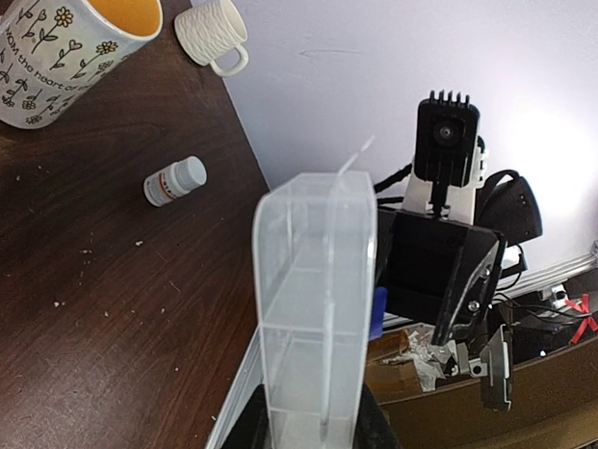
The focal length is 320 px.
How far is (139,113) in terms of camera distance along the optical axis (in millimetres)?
311

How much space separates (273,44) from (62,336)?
602 mm

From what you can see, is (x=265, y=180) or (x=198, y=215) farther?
(x=265, y=180)

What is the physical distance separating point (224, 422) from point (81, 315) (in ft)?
0.616

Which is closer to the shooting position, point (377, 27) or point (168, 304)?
point (168, 304)

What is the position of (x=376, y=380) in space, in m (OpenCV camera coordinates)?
(0.205, 0.415, 0.782)

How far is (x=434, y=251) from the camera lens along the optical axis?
19.1 centimetres

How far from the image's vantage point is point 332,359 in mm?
63

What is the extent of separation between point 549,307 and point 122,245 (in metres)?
0.880

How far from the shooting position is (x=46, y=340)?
0.510 feet

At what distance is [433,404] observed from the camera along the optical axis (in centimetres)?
247.8

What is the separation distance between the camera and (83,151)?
228 millimetres

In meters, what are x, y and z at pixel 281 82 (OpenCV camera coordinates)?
(-0.035, -0.281, 0.601)

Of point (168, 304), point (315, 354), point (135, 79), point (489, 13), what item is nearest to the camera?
point (315, 354)

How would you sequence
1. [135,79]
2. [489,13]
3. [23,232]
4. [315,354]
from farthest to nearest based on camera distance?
[489,13] → [135,79] → [23,232] → [315,354]

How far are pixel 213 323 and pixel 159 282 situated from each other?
0.086 m

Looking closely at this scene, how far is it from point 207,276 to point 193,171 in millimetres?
127

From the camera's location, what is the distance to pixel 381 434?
0.063 m

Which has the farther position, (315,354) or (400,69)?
(400,69)

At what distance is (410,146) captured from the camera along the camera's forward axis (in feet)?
1.982

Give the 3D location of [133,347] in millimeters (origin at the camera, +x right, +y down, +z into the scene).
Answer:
(-133, 97, 223)

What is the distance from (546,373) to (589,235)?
2.643m

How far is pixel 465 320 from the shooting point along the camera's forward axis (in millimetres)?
169
